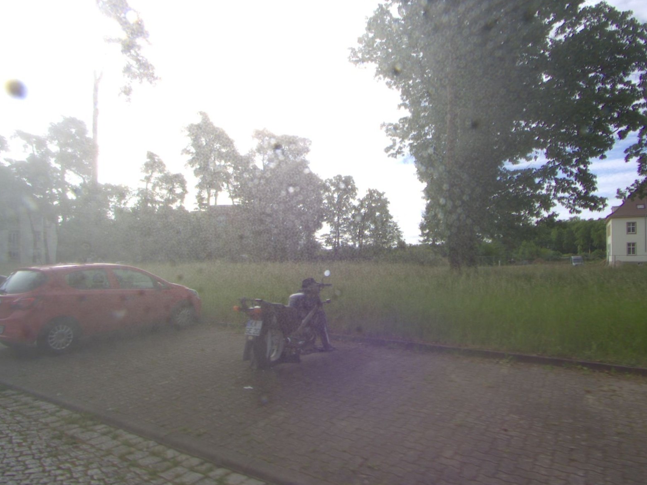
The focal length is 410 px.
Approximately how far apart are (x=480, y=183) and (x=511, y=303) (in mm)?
13771

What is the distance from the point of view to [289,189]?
192 feet

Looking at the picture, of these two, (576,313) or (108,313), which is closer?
(576,313)

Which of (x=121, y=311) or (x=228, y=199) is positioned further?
(x=228, y=199)

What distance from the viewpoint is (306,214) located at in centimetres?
5687

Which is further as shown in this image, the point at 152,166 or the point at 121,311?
the point at 152,166

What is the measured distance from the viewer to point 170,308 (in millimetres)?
8626

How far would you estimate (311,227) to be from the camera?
183 ft

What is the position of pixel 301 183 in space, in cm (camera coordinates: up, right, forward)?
(750, -290, 5407)

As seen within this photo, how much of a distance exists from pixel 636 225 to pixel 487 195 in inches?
2962

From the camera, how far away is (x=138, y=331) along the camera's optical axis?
8833mm

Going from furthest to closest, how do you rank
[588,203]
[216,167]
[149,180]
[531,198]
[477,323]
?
[149,180] > [216,167] > [531,198] > [588,203] > [477,323]

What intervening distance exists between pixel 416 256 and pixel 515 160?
45.9 metres

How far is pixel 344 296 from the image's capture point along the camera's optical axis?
349 inches

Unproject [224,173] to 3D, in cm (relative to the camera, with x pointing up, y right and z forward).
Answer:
(944, -1410, 5837)

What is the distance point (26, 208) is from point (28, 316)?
79.0 meters

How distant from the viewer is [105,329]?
24.6 ft

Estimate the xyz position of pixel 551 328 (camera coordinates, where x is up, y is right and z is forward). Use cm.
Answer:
(-130, 356, 633)

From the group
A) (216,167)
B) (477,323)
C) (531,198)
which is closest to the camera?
(477,323)

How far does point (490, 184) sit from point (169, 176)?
68381 mm

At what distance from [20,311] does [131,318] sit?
179cm

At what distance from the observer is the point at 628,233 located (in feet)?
253

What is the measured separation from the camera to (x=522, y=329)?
651 cm
